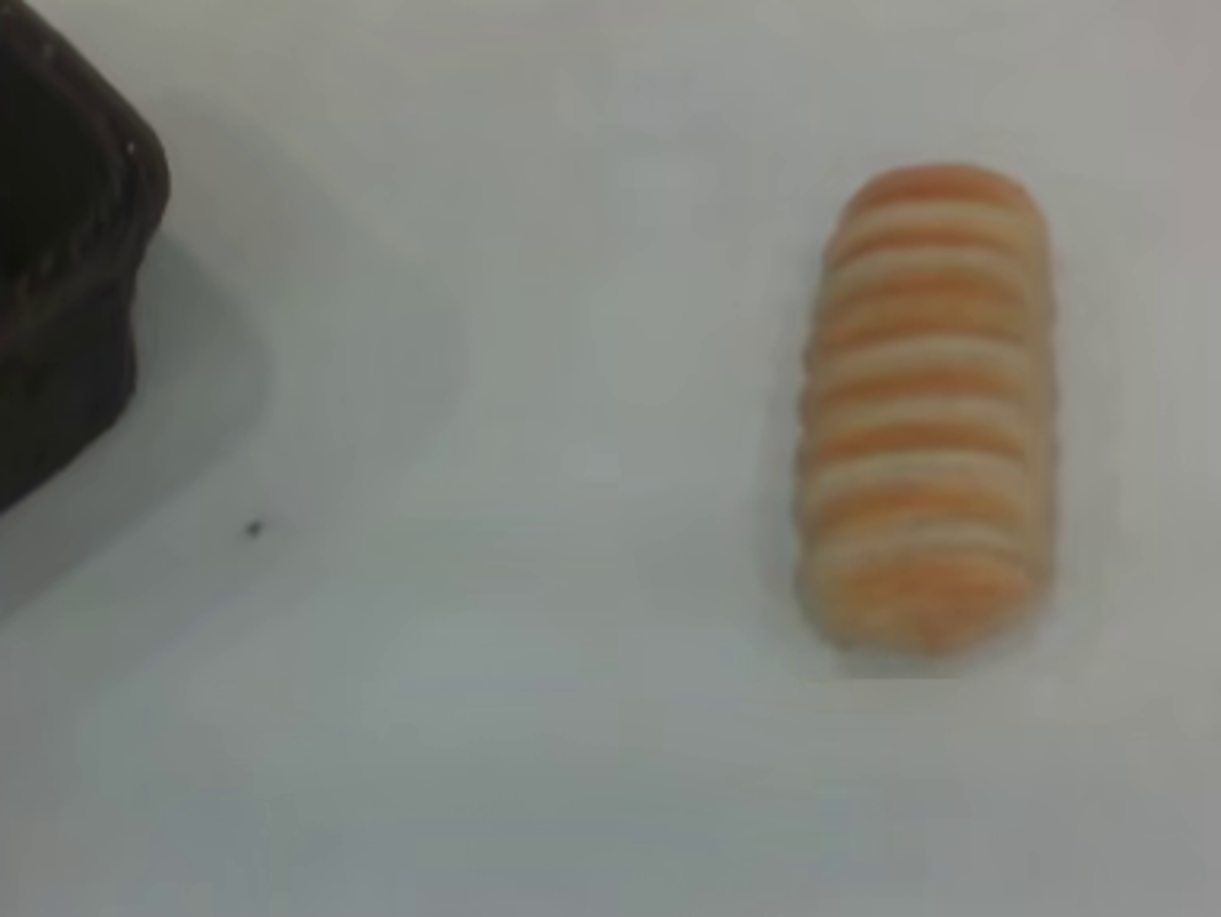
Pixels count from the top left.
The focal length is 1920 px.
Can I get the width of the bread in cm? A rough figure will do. 6
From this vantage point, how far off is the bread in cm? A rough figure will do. 47
